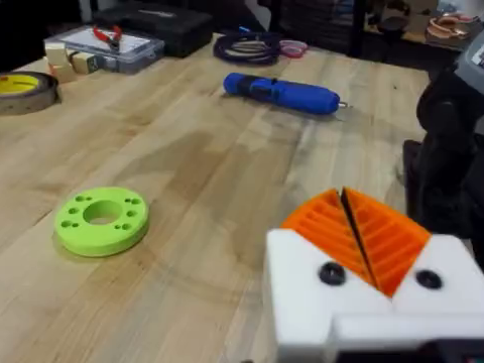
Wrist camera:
Input: Find the true width of the screwdriver at column 310, row 99. Report lengths in meters.
Output: 0.041
Input: Work out how far the screwdriver at column 310, row 99 is from the lime-green disc at column 101, row 223. Report lengths in meters.
Output: 0.382
Input: How long do you think the screwdriver at column 310, row 99 is? Report lengths in meters.
Output: 0.207
